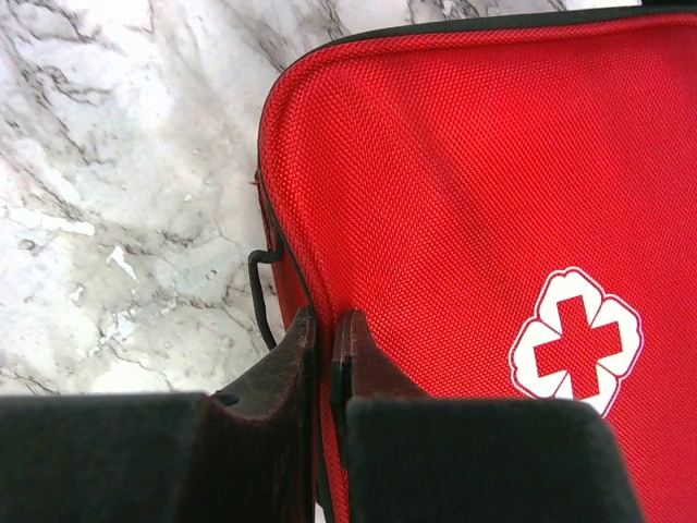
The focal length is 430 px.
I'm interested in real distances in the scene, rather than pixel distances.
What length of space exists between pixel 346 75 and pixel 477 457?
0.444 ft

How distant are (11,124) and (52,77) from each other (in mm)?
28

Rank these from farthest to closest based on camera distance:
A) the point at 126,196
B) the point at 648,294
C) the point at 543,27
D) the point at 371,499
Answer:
the point at 126,196, the point at 648,294, the point at 543,27, the point at 371,499

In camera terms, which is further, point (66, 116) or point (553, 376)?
point (66, 116)

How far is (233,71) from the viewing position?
0.214 m

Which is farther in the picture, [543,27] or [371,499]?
[543,27]

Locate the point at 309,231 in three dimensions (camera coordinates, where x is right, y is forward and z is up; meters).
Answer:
(-0.013, 0.135, 0.010)

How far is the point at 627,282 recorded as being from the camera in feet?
0.589

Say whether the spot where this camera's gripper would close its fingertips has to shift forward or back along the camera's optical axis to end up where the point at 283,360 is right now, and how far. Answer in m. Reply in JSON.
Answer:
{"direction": "back", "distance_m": 0.054}

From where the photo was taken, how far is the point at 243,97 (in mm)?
217

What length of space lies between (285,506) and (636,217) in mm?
183

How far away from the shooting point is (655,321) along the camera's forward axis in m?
0.185

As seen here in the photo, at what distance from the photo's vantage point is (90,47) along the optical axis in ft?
0.645

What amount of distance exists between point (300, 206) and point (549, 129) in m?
0.103

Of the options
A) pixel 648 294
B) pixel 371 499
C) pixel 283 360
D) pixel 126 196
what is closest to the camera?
pixel 371 499

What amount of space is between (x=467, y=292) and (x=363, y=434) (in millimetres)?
129

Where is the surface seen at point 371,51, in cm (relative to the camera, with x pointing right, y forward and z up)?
(0.7, 14.5, 7.2)

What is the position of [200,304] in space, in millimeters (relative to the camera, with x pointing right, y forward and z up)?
(-77, 221, -21)

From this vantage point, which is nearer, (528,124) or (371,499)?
(371,499)

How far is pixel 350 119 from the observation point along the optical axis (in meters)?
0.143

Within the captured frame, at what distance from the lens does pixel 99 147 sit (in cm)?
20.2

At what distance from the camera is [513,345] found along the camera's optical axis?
16.2cm

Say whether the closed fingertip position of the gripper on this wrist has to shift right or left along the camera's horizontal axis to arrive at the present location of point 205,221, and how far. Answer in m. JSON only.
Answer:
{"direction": "left", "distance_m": 0.067}

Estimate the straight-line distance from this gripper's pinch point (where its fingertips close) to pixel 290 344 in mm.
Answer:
44

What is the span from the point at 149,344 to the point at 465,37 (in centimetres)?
19.9

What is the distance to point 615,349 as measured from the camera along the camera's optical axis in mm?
178

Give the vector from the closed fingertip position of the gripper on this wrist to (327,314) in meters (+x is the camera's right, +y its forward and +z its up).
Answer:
(-0.001, -0.011, 0.002)
